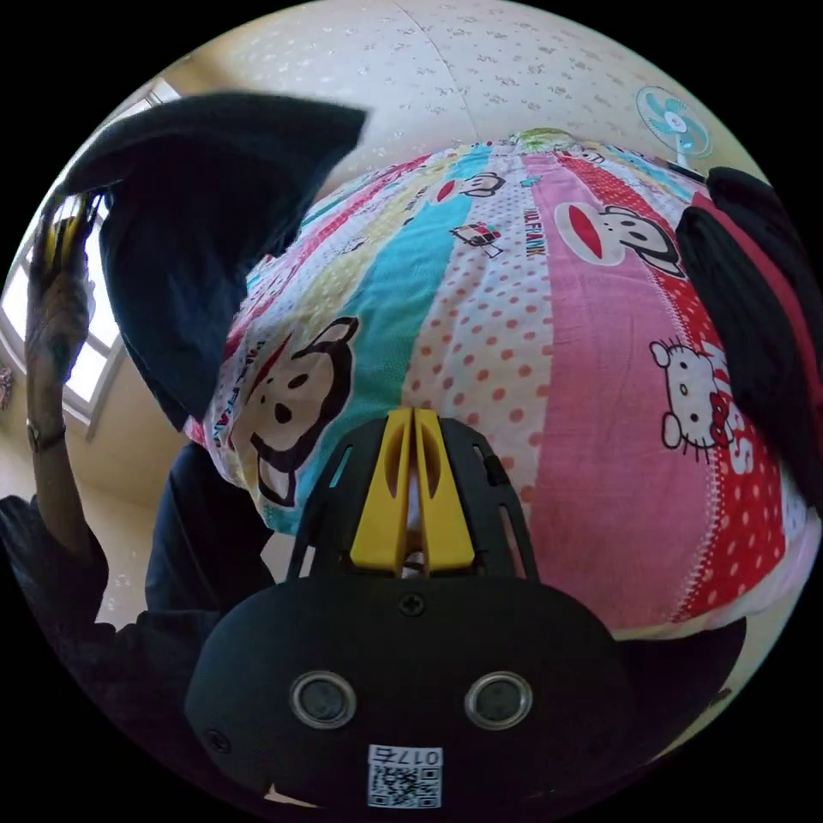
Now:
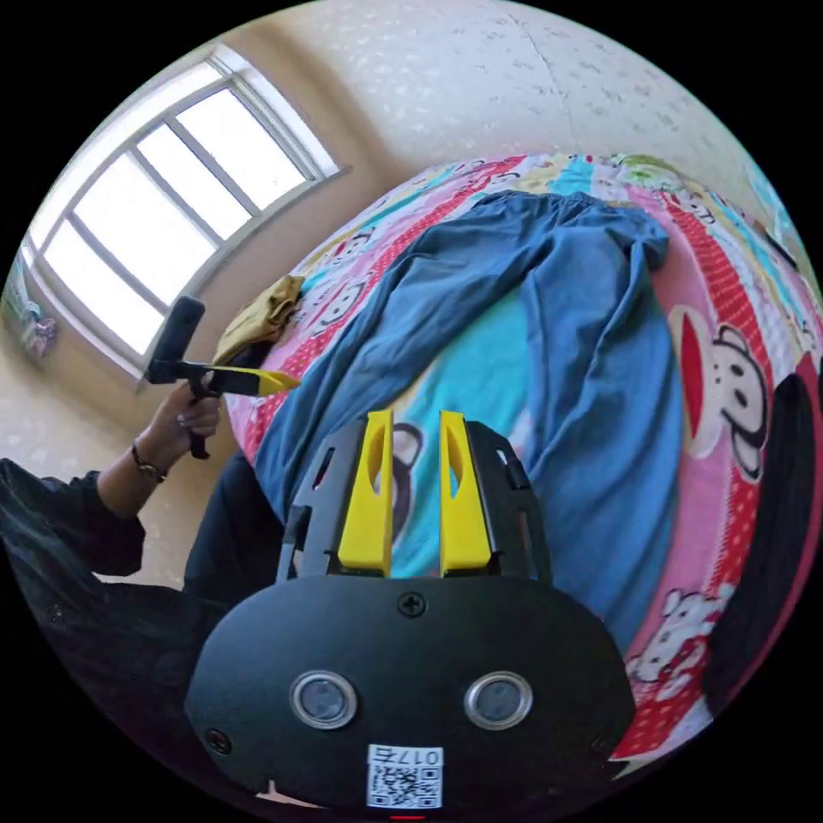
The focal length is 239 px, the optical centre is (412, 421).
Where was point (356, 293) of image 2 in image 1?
[288, 274]
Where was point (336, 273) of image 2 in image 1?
[269, 272]
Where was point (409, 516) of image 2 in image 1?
[353, 379]
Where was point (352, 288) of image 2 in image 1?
[284, 273]
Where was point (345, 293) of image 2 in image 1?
[278, 279]
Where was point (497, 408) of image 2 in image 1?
[422, 282]
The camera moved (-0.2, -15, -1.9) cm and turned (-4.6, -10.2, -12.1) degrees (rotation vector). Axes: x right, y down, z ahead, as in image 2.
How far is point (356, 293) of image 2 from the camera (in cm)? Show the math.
Same point in image 1: (288, 274)
Lens distortion: too large to triangulate
Estimated depth ≈ 51.1 cm
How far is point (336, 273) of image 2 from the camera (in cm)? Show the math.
Same point in image 1: (269, 272)
Lens distortion: too large to triangulate
Estimated depth ≈ 66.6 cm
